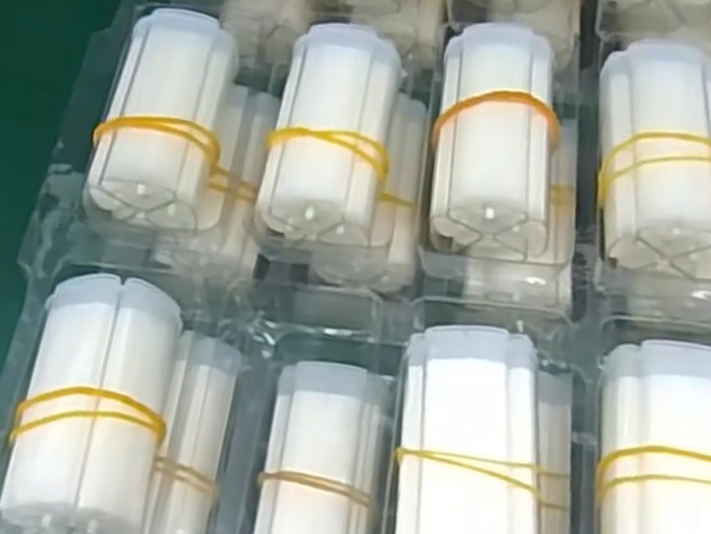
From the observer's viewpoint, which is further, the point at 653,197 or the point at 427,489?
the point at 653,197

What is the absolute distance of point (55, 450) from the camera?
9.22 inches

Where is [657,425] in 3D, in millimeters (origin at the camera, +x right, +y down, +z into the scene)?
(76, 39, 230)

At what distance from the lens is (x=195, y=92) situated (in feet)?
0.924

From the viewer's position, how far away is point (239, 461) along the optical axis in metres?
0.275

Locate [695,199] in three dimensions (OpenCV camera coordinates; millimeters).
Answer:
(96, -19, 253)

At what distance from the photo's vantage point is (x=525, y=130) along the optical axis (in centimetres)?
26.7

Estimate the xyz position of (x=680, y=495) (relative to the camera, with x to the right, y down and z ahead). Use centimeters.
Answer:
(7.8, 5.5, 22.3)

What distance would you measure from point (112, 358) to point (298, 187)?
0.071m

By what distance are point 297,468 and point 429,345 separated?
58 millimetres

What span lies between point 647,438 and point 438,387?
53mm

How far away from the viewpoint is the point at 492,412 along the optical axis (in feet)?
0.776

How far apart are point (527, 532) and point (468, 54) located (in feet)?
0.466

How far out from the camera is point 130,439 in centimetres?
24.3

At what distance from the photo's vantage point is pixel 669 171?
0.842 ft

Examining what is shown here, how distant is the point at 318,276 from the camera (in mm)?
307

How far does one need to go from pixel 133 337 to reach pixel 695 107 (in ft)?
0.583

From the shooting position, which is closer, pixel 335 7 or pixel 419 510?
pixel 419 510

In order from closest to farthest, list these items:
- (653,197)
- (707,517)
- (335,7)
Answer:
(707,517), (653,197), (335,7)

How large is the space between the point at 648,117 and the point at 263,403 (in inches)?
5.73

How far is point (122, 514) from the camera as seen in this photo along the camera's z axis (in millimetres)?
237

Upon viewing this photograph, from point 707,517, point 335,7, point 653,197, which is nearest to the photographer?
point 707,517

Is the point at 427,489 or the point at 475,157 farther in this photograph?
the point at 475,157
